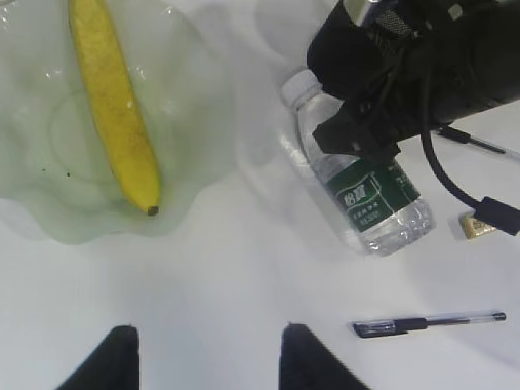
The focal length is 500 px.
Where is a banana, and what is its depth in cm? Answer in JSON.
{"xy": [115, 102], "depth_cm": 41.5}
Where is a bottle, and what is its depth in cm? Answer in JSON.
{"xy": [366, 189], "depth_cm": 42.3}
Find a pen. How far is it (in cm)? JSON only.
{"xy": [427, 323], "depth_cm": 45.5}
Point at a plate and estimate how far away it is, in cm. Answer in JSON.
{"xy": [6, 143], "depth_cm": 40.1}
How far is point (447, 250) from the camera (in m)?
0.482
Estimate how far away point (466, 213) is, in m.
0.496
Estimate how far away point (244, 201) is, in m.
0.456
